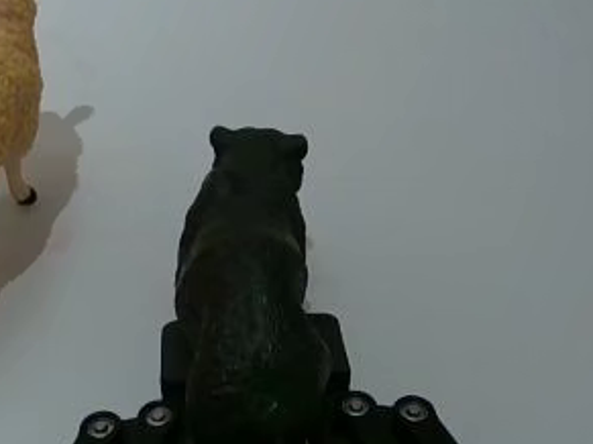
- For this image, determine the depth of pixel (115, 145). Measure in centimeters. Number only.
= 24.4
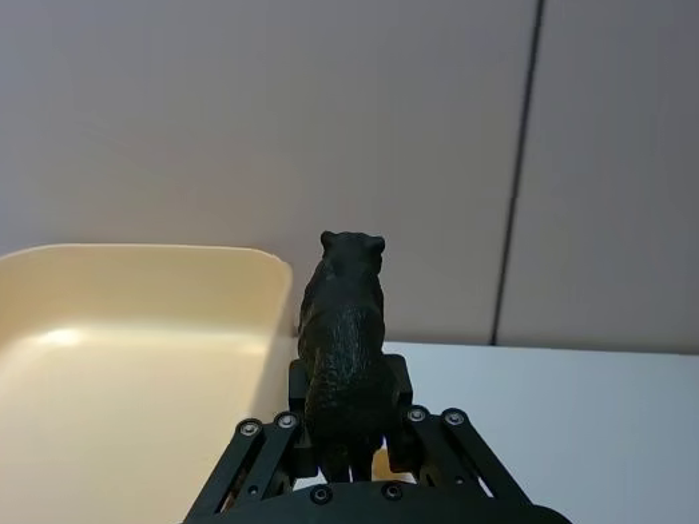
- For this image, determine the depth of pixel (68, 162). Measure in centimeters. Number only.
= 39.0
